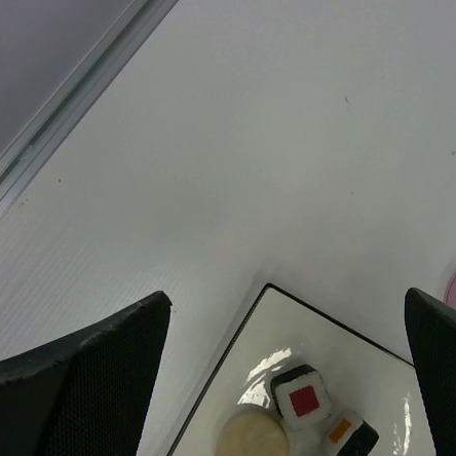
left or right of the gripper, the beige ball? left
